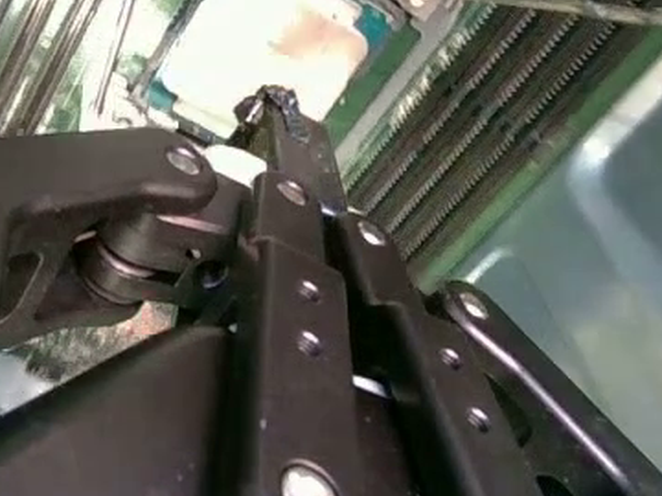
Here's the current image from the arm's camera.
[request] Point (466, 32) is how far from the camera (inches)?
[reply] That's 7.7 in.
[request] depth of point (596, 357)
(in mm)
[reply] 185 mm.
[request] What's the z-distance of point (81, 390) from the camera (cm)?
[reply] 7.1 cm from the camera.
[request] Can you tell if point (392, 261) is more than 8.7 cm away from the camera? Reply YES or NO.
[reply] YES
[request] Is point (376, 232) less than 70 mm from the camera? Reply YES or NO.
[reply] NO
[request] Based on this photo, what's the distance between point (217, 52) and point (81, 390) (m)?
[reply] It's about 0.129 m.
